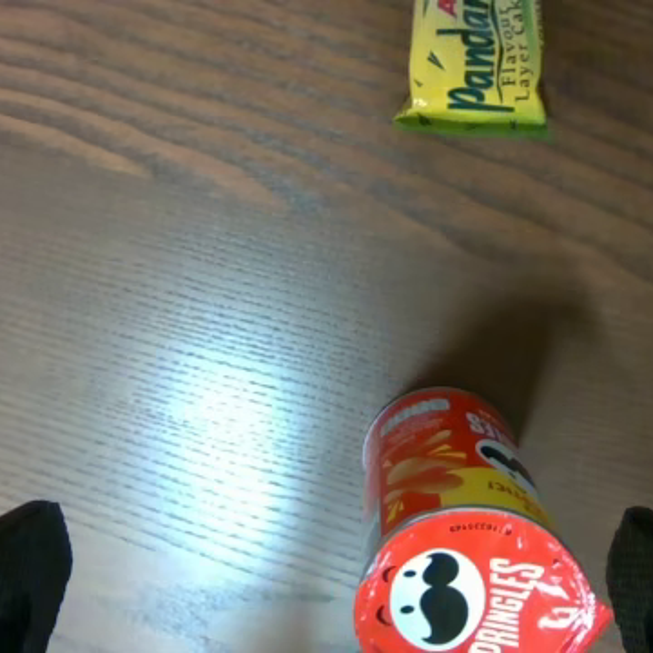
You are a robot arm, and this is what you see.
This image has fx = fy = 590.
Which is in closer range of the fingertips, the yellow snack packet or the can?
the can

